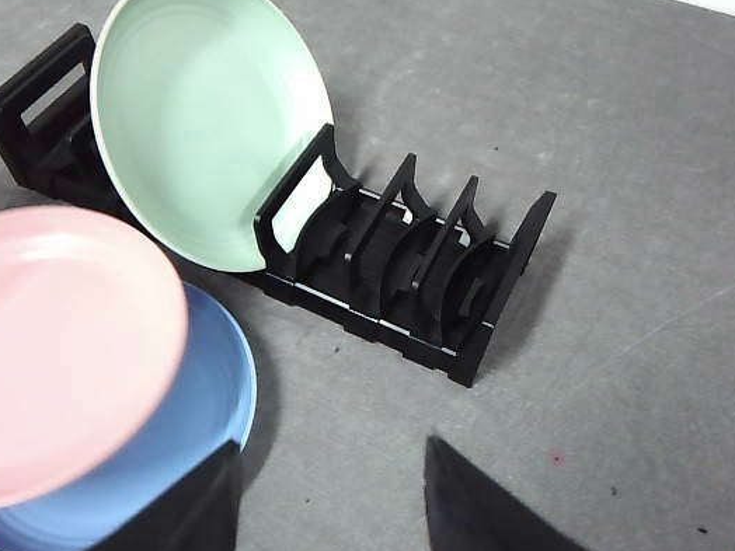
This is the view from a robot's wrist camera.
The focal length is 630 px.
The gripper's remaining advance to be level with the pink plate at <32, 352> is 8.9 inches.
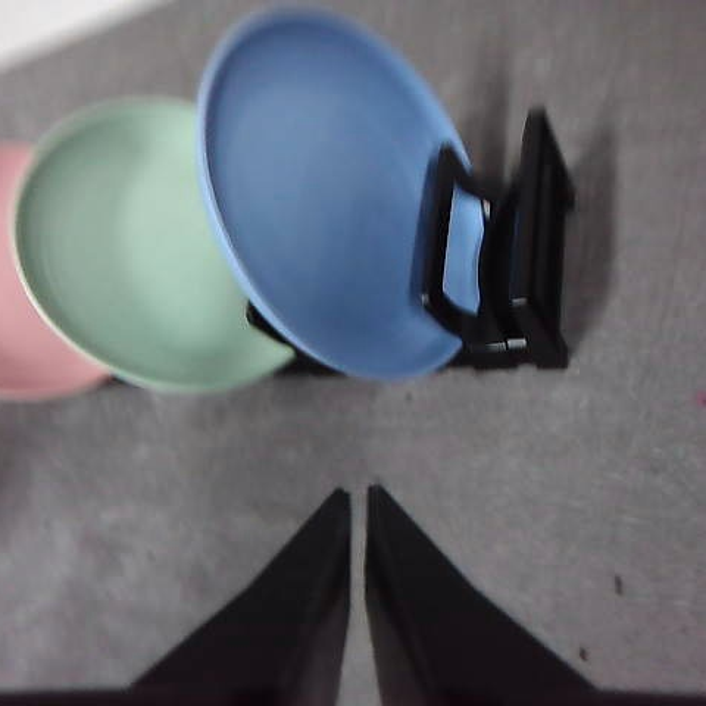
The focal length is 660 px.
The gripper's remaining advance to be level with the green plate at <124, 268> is 12.1 inches.
